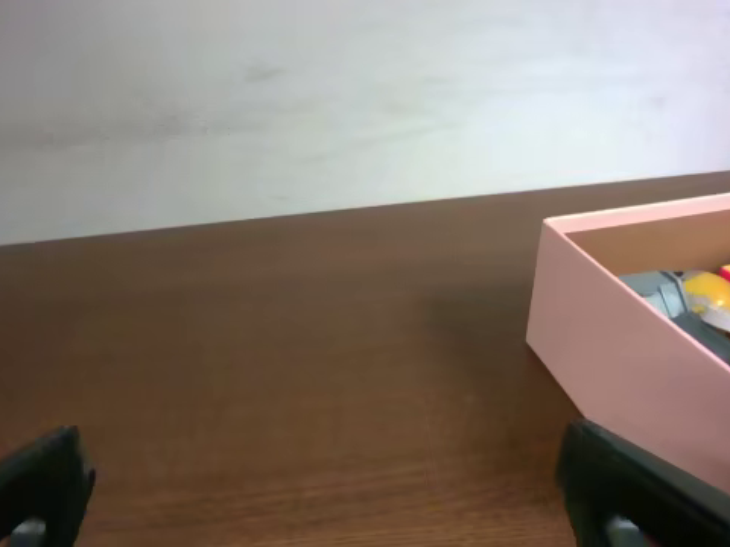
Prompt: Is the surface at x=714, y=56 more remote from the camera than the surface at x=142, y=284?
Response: yes

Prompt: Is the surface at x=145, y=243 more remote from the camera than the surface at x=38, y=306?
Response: yes

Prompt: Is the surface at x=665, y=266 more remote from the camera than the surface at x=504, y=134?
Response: no

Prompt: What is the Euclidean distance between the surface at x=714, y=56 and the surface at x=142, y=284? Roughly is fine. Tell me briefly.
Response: The Euclidean distance from the surface at x=714, y=56 to the surface at x=142, y=284 measures 68 cm.

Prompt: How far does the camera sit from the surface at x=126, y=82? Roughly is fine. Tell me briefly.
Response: The distance from the camera to the surface at x=126, y=82 is 53 cm.

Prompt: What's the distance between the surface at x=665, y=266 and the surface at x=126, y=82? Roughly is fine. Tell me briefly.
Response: The straight-line distance between the surface at x=665, y=266 and the surface at x=126, y=82 is 54 cm.

